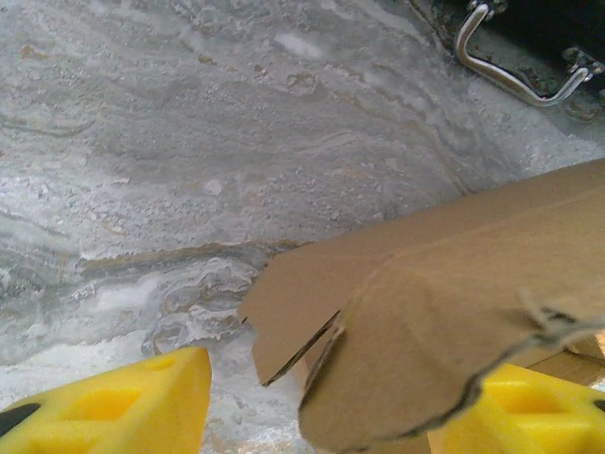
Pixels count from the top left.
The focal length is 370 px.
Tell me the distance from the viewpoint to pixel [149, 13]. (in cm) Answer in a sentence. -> Pixel [149, 13] appears at a camera distance of 23.0 cm.
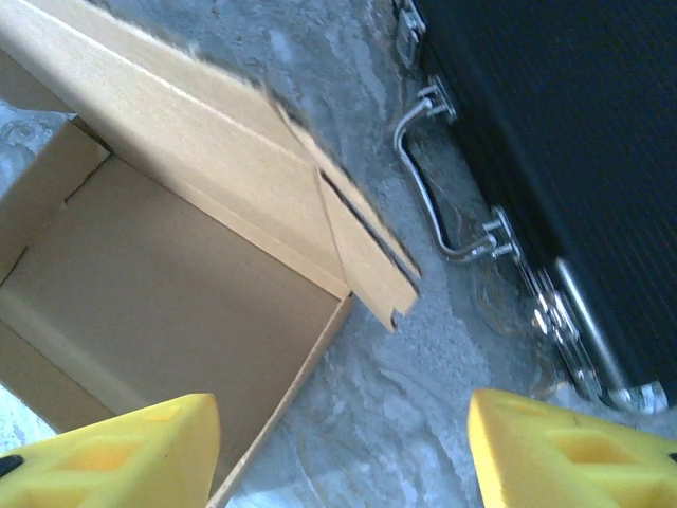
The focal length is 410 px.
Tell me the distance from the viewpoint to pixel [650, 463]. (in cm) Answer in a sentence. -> Pixel [650, 463] appears at a camera distance of 6.1 cm.
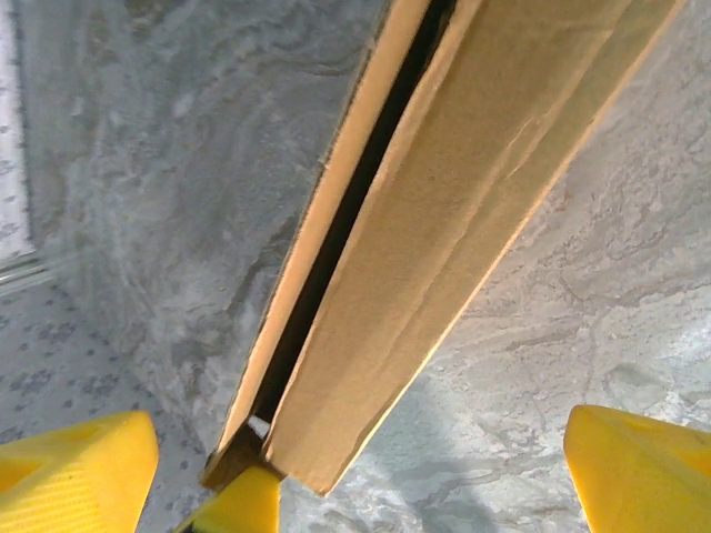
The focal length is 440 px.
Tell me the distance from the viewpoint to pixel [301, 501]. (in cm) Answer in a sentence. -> Pixel [301, 501] appears at a camera distance of 48.9 cm.
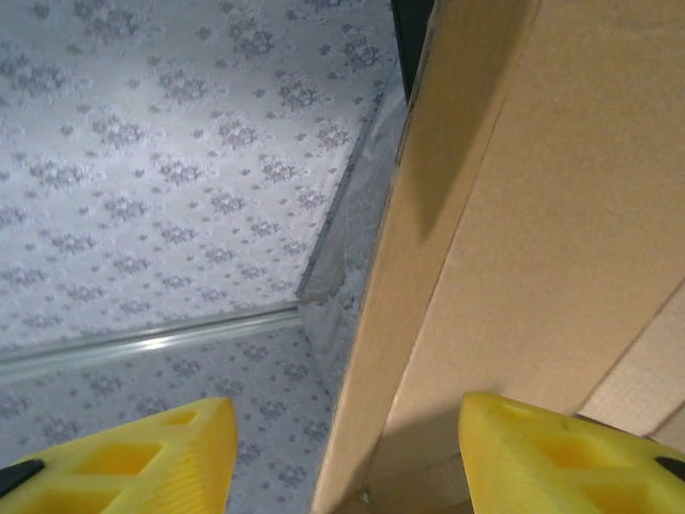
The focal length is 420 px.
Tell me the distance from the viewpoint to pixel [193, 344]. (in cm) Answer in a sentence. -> Pixel [193, 344] appears at a camera distance of 79.1 cm.
